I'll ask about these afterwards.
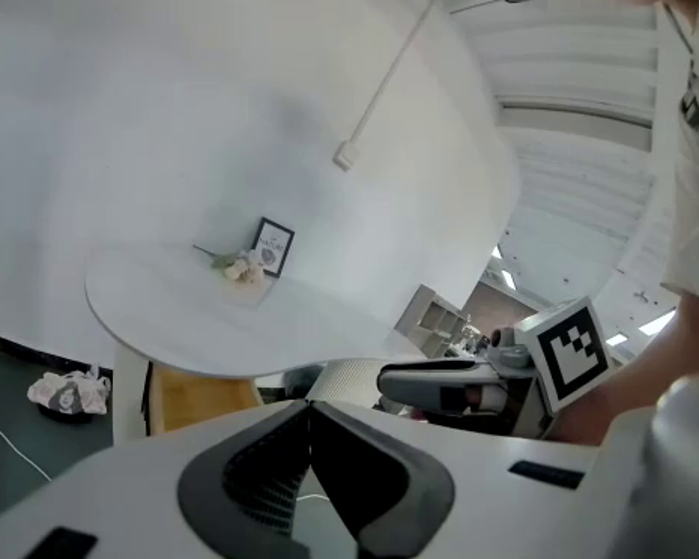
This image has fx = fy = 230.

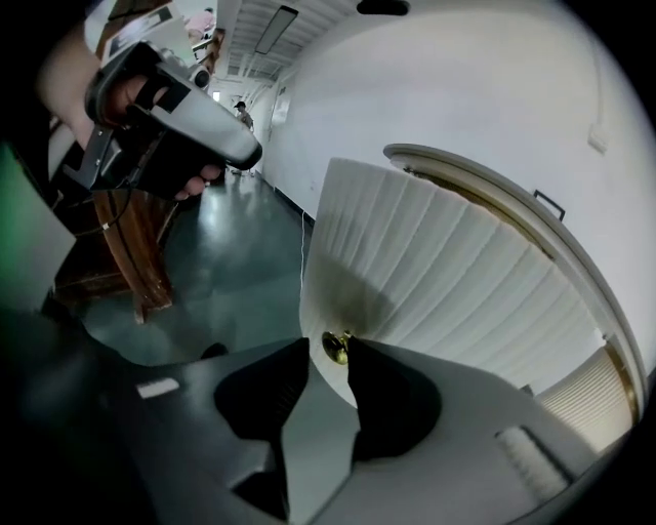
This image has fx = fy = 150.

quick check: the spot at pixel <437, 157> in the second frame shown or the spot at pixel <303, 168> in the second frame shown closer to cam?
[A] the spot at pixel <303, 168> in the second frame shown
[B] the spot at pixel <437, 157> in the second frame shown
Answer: [B] the spot at pixel <437, 157> in the second frame shown
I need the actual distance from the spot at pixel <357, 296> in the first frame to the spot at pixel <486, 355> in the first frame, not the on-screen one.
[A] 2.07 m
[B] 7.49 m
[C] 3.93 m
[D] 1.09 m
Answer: [D] 1.09 m
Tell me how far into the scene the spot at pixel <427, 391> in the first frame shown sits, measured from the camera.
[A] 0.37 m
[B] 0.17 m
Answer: [B] 0.17 m
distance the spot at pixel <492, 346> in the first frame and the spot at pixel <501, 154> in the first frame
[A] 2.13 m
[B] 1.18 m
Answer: [A] 2.13 m
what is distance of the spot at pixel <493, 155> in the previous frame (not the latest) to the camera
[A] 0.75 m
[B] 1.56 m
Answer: [B] 1.56 m
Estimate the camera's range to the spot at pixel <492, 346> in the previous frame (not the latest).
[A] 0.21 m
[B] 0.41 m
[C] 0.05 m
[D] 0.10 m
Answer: [A] 0.21 m
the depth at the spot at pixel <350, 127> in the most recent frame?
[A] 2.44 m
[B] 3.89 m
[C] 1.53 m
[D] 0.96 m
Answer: [D] 0.96 m
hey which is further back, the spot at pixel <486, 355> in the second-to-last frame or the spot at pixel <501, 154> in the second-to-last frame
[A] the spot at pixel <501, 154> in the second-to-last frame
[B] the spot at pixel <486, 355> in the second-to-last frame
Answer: [A] the spot at pixel <501, 154> in the second-to-last frame
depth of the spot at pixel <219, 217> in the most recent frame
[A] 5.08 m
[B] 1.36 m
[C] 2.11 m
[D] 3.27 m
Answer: [B] 1.36 m
